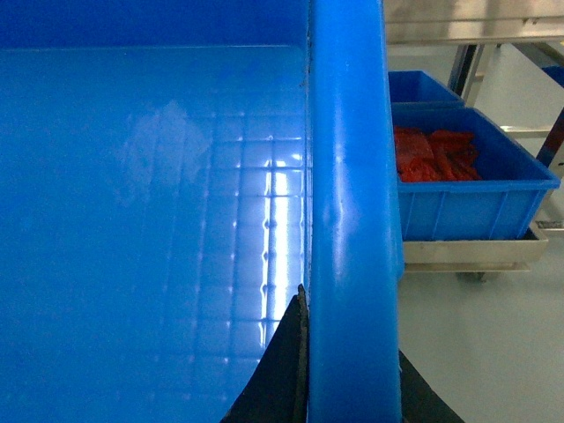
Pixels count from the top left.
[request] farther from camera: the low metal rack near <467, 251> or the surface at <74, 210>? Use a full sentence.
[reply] As for the low metal rack near <467, 251> and the surface at <74, 210>, the farther away is the low metal rack near <467, 251>.
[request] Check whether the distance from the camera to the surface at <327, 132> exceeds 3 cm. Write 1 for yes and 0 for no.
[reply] 1
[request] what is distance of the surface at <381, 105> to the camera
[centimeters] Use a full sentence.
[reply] The estimated depth of the surface at <381, 105> from the camera is 7.8 cm.
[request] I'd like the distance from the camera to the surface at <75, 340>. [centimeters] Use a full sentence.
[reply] The camera sees the surface at <75, 340> at a depth of 21.7 cm.
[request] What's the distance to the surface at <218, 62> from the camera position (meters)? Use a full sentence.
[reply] The camera is separated from the surface at <218, 62> by 0.276 m.
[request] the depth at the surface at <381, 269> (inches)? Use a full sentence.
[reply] The z-distance from the camera to the surface at <381, 269> is 2.7 in.
